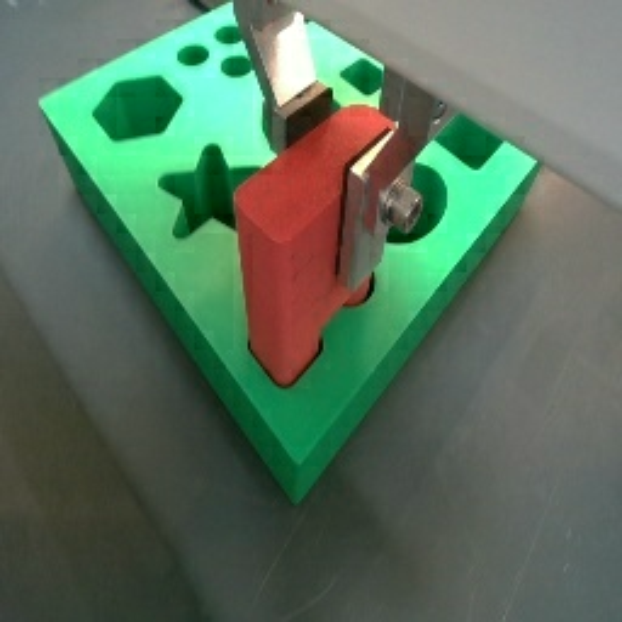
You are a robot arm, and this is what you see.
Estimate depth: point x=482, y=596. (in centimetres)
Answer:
16.8
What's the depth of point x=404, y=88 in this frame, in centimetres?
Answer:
10.5
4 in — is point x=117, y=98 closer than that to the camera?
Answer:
no
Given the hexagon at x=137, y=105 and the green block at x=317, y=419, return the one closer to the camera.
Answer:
green block
